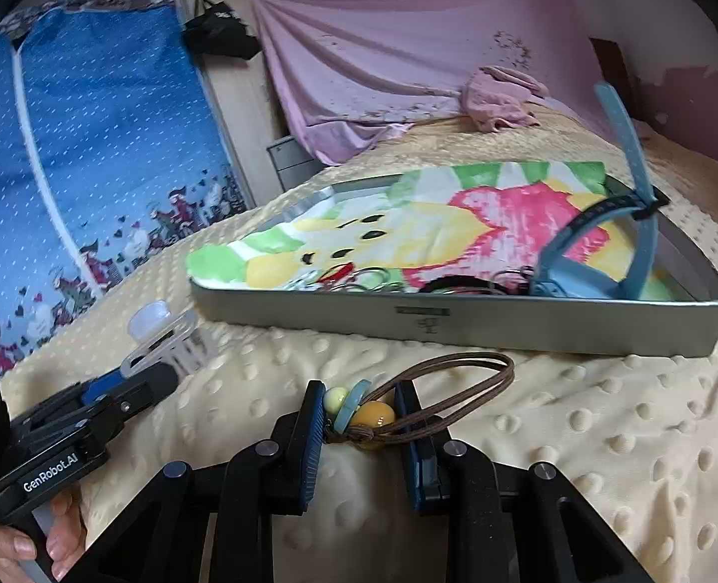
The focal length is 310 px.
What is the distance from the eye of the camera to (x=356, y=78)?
1218mm

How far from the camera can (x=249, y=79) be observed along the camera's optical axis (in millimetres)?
1196

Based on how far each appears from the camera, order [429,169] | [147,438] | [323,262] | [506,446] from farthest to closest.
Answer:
1. [429,169]
2. [323,262]
3. [147,438]
4. [506,446]

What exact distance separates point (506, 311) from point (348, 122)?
1301mm

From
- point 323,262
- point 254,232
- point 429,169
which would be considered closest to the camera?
point 323,262

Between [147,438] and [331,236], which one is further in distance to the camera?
[331,236]

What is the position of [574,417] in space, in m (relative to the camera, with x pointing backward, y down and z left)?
(-0.084, 0.044, -0.078)

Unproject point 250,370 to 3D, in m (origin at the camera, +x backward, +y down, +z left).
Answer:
(-0.149, 0.041, 0.057)

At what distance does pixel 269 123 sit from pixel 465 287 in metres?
1.550

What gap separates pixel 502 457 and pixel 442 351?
58 millimetres

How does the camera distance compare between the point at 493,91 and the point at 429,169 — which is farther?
the point at 493,91

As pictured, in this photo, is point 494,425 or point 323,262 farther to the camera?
point 323,262

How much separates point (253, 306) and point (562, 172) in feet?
1.056

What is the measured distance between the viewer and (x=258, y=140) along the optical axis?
1298mm

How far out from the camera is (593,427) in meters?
0.075

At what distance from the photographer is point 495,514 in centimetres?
4.8

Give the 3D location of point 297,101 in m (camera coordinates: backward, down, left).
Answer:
(-1.273, -0.933, 0.297)

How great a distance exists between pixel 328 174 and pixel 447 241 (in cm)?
40.1

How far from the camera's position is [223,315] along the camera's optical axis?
20.4cm

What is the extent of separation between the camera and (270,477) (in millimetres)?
67

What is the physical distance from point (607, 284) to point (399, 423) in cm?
11.9

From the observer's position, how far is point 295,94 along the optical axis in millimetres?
1265

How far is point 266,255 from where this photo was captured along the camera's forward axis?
0.278m
